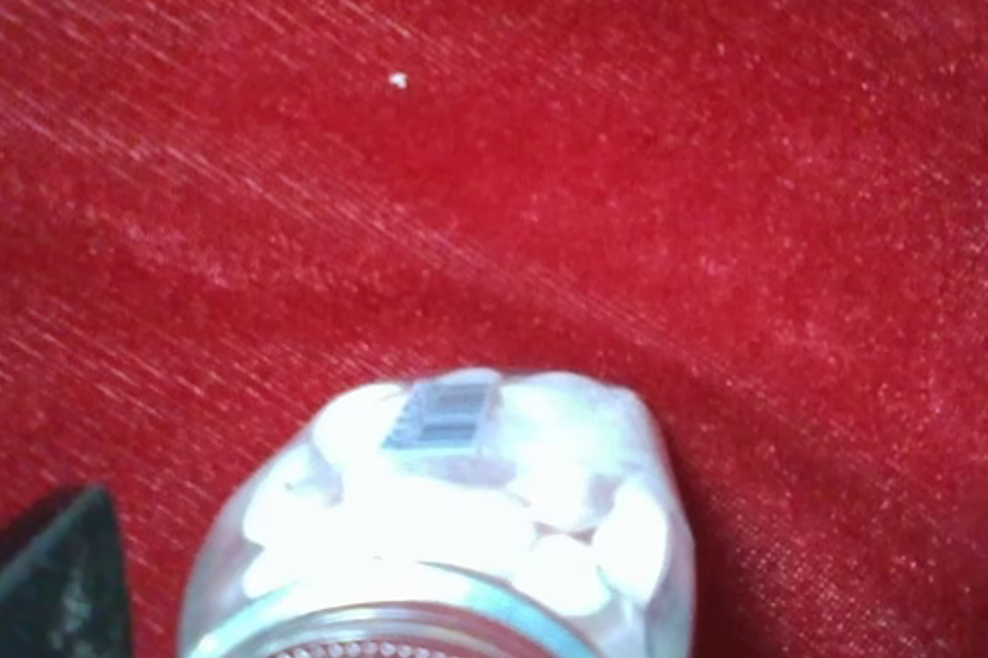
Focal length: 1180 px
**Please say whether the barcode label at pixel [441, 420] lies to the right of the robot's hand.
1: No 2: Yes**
1: No

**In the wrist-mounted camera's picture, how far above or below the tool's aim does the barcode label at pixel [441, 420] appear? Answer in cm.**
up: 1.6 centimeters

